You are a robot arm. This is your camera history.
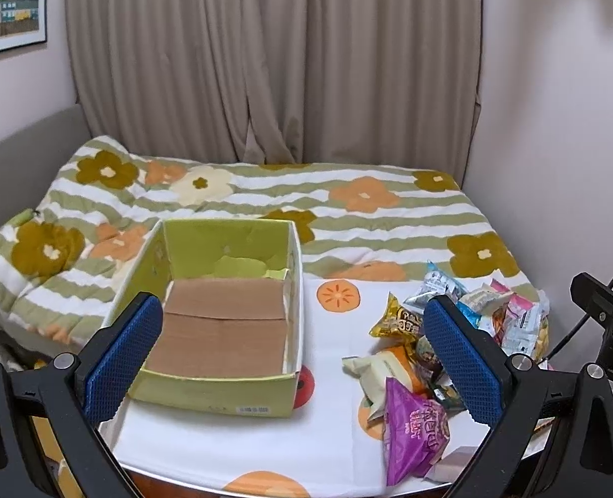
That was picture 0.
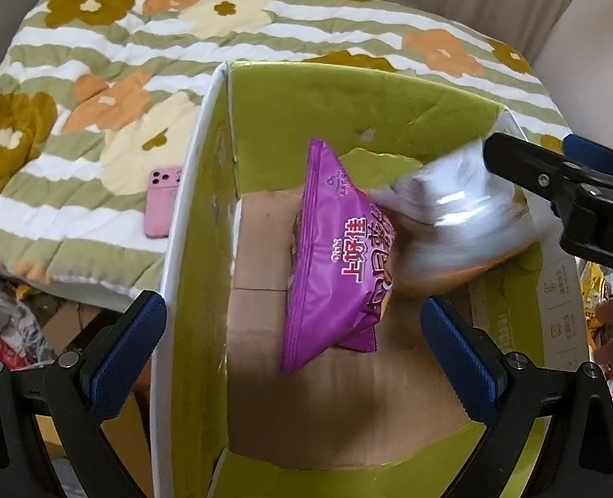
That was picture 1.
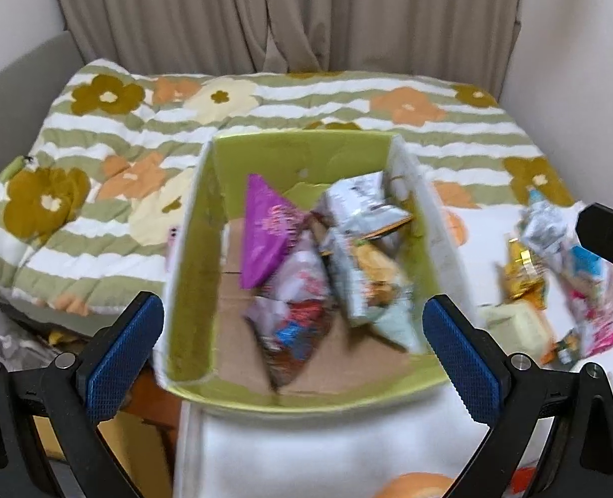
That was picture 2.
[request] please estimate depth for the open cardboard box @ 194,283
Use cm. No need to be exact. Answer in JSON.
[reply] {"result_cm": 29}
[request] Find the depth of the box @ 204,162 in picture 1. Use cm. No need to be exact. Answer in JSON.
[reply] {"result_cm": 16}
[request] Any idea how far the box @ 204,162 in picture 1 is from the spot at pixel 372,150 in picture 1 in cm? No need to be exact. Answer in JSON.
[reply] {"result_cm": 17}
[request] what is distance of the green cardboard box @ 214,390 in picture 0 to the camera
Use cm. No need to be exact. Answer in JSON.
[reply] {"result_cm": 33}
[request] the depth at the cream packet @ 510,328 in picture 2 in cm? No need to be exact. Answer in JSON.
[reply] {"result_cm": 30}
